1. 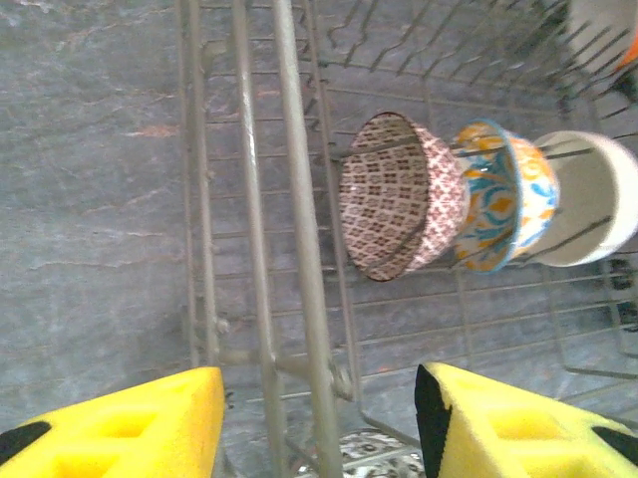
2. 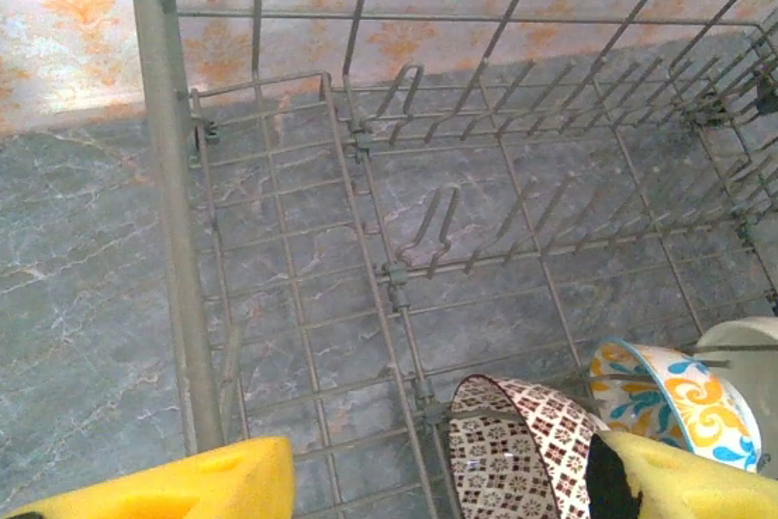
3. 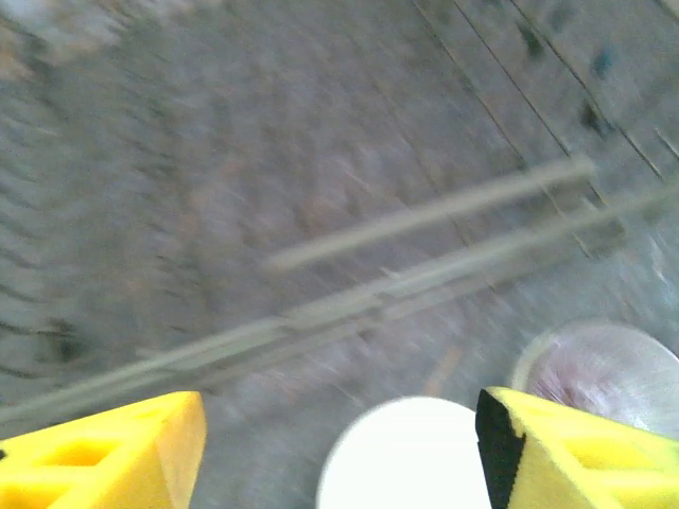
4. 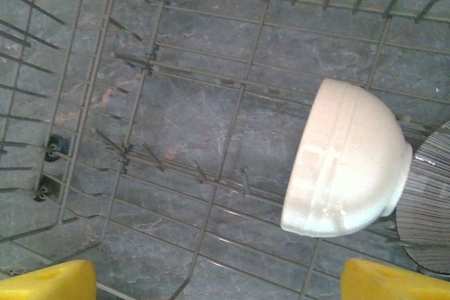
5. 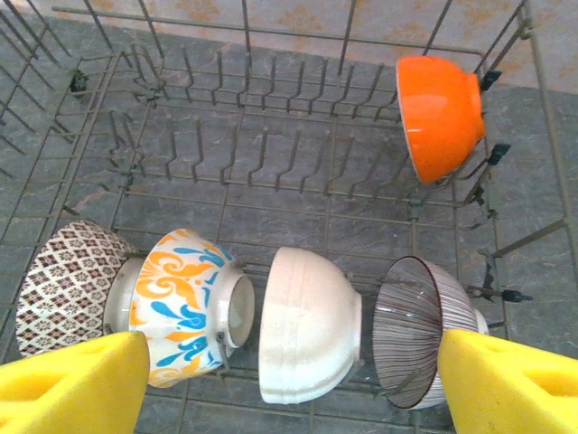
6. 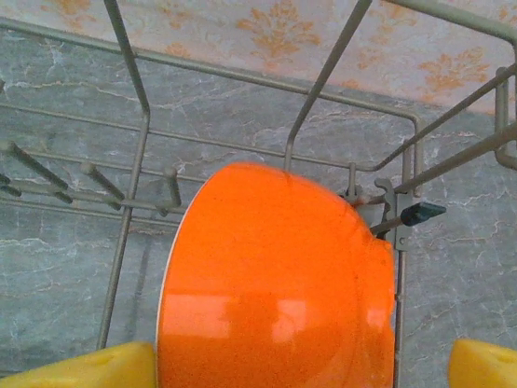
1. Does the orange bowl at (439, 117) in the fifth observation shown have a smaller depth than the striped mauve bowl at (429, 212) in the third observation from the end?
No.
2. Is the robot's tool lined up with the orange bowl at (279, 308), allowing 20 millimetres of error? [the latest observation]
Yes.
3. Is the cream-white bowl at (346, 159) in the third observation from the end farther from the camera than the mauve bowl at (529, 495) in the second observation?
No.
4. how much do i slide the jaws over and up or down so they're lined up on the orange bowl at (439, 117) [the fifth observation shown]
Right by 120 millimetres / up by 17 millimetres.
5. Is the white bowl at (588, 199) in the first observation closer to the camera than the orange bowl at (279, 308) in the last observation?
No.
